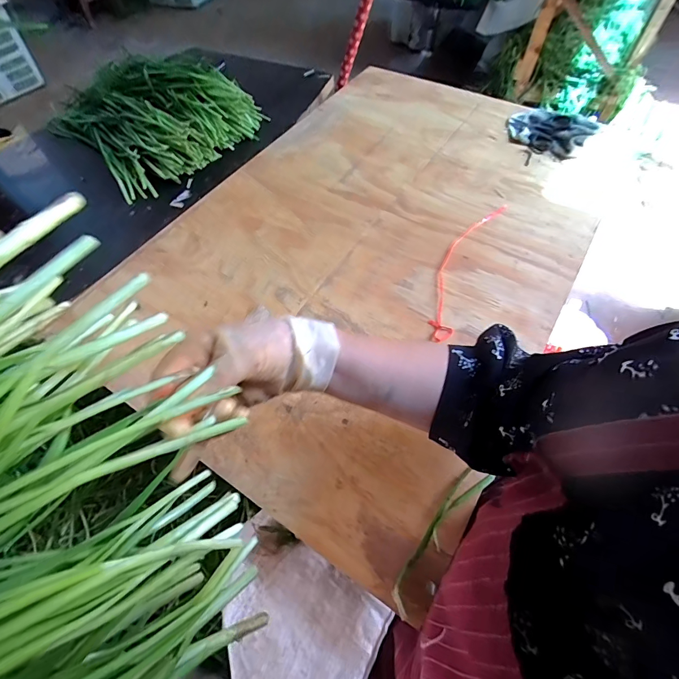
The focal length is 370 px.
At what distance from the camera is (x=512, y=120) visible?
79.8cm

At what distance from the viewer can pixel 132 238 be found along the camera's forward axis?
65.7 centimetres

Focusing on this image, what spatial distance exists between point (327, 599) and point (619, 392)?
0.35 metres

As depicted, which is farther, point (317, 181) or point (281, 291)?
point (317, 181)

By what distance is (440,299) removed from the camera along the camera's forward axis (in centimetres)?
54.0

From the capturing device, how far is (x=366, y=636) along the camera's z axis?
1.168 ft

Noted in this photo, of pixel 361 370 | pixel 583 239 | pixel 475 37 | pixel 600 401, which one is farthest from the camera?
pixel 475 37

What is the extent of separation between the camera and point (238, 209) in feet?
2.14

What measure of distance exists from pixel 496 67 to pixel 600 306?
1572 mm

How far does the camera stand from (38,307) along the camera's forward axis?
0.21 m

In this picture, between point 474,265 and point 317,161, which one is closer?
point 474,265

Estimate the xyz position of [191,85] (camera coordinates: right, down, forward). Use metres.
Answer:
(-0.294, -0.504, 0.741)

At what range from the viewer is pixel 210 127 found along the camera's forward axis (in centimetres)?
73.5

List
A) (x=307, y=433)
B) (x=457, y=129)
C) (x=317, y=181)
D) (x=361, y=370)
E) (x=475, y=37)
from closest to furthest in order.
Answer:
(x=361, y=370) < (x=307, y=433) < (x=317, y=181) < (x=457, y=129) < (x=475, y=37)

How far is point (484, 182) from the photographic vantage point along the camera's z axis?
0.69m

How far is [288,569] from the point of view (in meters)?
0.42

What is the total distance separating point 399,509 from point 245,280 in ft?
1.25

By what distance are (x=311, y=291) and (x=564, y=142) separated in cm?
60.6

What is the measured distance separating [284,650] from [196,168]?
2.592 feet

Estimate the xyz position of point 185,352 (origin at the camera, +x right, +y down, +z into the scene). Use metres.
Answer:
(-0.095, 0.008, 0.231)

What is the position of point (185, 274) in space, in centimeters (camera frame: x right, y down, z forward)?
(-24.1, -10.1, 58.4)

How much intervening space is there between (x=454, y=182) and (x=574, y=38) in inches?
88.87

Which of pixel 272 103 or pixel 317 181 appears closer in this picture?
pixel 317 181
